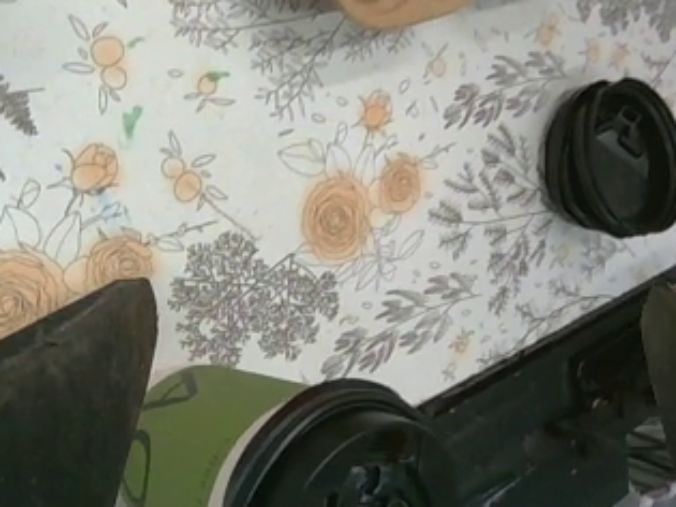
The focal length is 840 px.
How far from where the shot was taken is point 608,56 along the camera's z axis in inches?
20.05

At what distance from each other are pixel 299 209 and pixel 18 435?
0.279 m

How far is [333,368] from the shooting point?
1.314ft

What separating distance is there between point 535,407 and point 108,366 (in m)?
0.404

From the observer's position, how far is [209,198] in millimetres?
350

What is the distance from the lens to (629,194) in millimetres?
482

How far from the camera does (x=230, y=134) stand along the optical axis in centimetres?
35.3

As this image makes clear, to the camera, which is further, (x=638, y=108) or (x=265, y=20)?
(x=638, y=108)

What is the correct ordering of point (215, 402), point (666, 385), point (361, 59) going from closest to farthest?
1. point (666, 385)
2. point (215, 402)
3. point (361, 59)

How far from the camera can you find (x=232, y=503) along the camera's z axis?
0.791 feet

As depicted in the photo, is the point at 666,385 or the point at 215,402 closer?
the point at 666,385

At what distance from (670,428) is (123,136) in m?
0.244

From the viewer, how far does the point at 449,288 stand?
44.3cm

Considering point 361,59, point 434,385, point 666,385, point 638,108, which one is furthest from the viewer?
point 638,108

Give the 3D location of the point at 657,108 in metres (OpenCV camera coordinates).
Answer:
(0.193, -0.087, 0.490)

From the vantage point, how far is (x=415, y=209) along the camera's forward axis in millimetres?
422

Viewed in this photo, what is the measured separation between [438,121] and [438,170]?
0.083 ft

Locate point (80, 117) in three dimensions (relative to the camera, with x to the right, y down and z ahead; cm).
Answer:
(-9.4, -5.0, 31.4)

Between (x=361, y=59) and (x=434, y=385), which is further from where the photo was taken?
(x=434, y=385)

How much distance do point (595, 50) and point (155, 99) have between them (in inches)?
11.50

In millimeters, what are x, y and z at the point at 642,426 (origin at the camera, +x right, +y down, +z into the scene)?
(209, 118, 567)

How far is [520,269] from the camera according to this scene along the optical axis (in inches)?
18.80

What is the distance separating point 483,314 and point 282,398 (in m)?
0.215
